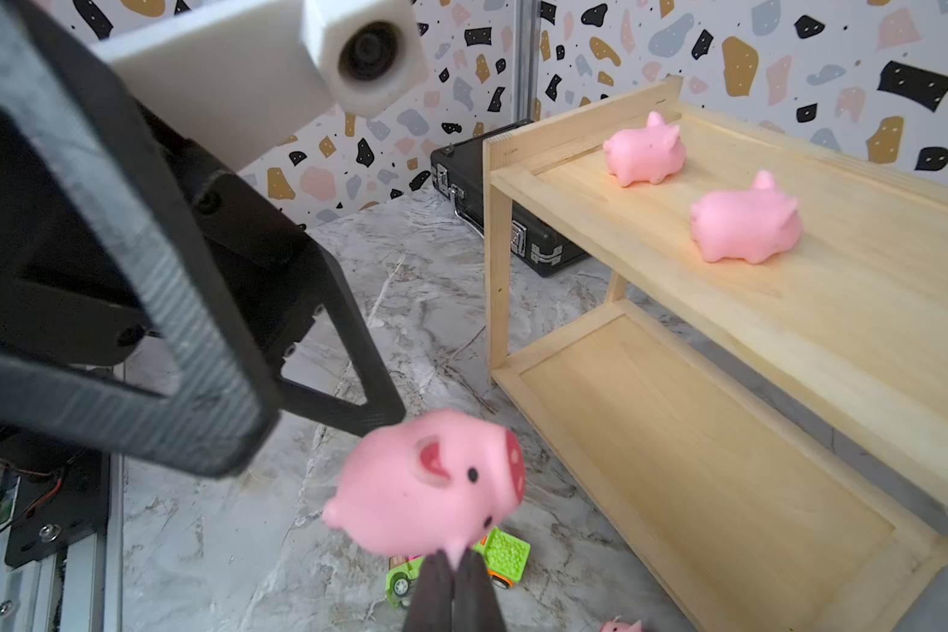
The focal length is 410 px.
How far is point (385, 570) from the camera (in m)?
0.313
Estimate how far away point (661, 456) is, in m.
0.334
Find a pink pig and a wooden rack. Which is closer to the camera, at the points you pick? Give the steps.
Pink pig: at (433, 475), depth ≈ 9.1 cm
Wooden rack: at (891, 320), depth ≈ 16.2 cm
Comparison: 9.1 < 16.2
Closer: pink pig
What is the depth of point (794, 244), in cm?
18.5
